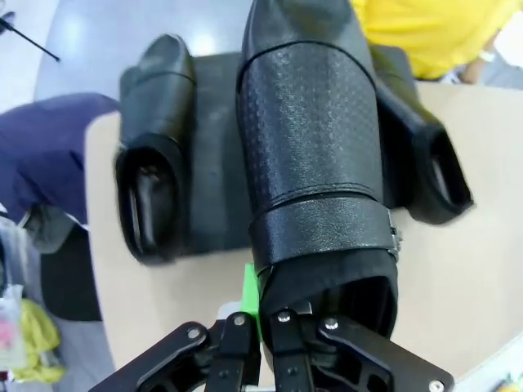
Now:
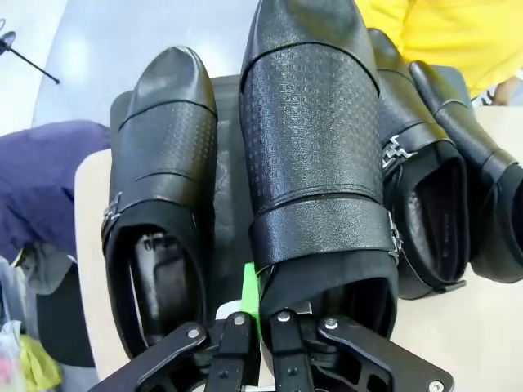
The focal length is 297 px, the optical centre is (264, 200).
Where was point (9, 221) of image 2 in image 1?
[18, 184]
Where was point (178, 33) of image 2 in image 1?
[174, 12]
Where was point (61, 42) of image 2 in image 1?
[61, 22]
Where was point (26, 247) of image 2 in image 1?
[33, 209]
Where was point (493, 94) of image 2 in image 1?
[462, 75]
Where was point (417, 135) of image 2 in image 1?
hidden
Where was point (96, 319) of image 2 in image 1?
[101, 247]
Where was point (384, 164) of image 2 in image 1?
hidden
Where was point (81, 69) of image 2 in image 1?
[80, 47]
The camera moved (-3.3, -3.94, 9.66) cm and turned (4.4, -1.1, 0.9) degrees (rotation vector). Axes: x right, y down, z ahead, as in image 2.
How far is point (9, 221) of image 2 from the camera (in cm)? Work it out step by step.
In image 1: (18, 184)
Lens distortion: too large to triangulate
Depth: about 55.9 cm
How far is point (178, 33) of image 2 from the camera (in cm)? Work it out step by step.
In image 1: (174, 12)
Lens distortion: too large to triangulate
Depth: about 158.3 cm
